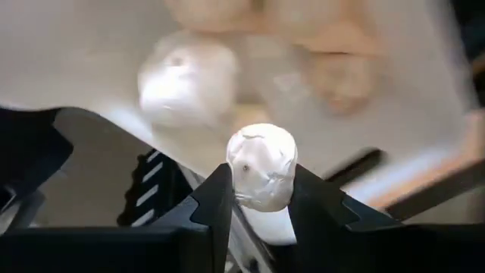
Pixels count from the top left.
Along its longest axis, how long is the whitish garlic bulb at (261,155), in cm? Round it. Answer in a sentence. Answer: The span of the whitish garlic bulb at (261,155) along its longest direction is 4 cm.
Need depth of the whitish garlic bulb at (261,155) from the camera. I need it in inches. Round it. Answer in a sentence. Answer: The whitish garlic bulb at (261,155) sits 4 in from the camera.
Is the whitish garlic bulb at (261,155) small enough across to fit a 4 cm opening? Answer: yes
